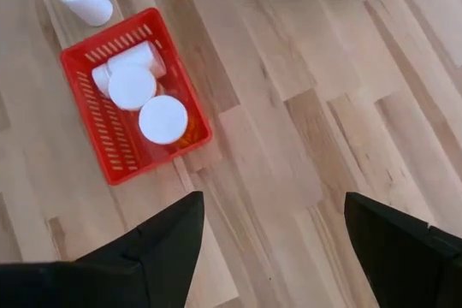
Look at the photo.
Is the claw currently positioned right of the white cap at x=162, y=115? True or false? True
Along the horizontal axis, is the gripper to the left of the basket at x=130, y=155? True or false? False
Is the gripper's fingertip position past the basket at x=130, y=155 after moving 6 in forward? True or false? False
